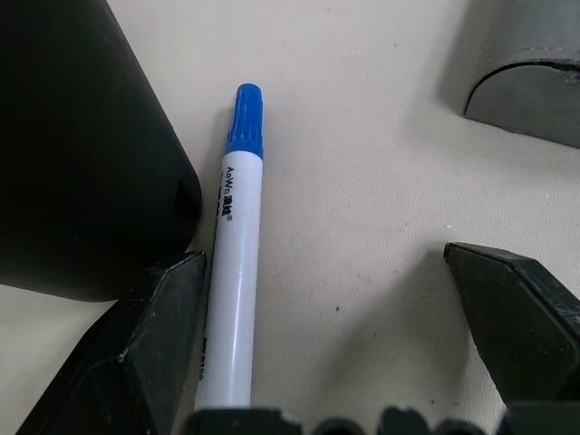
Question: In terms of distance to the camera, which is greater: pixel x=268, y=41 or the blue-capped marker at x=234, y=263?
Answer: Pixel x=268, y=41.

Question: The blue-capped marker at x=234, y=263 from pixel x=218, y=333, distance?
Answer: 1.8cm.

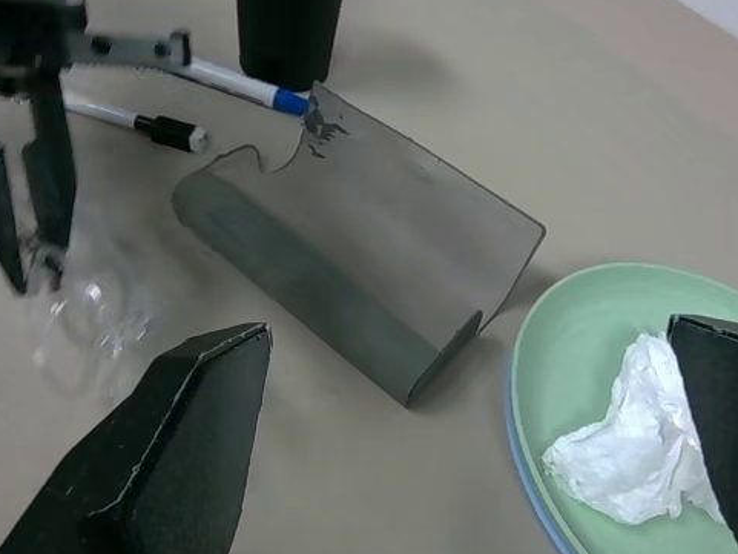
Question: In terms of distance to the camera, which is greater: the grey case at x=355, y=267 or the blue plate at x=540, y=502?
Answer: The grey case.

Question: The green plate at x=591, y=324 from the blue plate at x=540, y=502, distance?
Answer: 9.6cm.

